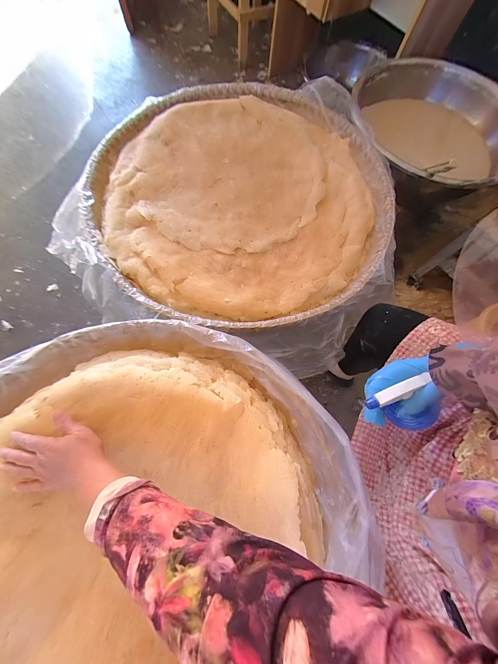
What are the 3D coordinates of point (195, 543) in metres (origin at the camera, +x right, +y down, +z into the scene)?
(-0.048, 0.189, 0.215)

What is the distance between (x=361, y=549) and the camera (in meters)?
0.318

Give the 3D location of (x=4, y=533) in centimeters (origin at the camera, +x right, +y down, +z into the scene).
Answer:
(-34.9, 28.8, 34.3)

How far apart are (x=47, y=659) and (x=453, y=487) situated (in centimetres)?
52.8

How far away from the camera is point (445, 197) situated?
1.059 meters

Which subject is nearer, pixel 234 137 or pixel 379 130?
pixel 234 137

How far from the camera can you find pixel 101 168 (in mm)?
674

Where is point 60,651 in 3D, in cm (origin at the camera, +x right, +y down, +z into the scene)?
(-24.4, 41.4, 31.1)

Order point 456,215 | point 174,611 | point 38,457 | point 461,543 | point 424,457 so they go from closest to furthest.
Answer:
1. point 174,611
2. point 461,543
3. point 38,457
4. point 424,457
5. point 456,215

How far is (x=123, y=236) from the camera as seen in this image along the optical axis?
1.936 ft

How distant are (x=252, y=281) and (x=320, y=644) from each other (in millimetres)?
538

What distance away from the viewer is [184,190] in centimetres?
66.8

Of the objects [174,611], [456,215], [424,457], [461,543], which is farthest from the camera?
[456,215]

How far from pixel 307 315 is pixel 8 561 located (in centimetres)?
61.5

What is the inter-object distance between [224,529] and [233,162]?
83.3 centimetres

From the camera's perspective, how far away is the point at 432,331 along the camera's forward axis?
46.3cm

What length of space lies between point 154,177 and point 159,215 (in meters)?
0.126

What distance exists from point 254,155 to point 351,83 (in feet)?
3.628

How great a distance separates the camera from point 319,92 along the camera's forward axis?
684 millimetres

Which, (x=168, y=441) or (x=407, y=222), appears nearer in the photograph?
(x=168, y=441)

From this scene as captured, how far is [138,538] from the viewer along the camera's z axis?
224mm

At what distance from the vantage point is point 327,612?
143 millimetres

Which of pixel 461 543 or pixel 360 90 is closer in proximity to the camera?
pixel 461 543
